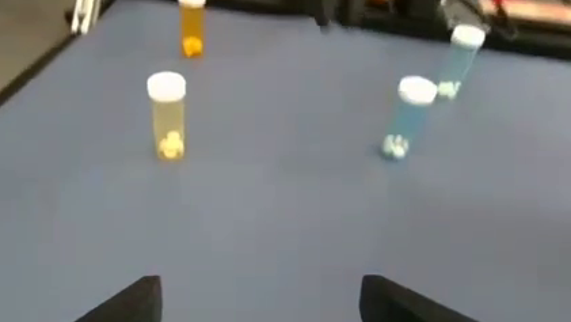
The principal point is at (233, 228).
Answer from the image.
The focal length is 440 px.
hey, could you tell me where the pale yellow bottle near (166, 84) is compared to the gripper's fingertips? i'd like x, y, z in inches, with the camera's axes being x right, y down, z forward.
(-2.2, -4.6, 7.9)
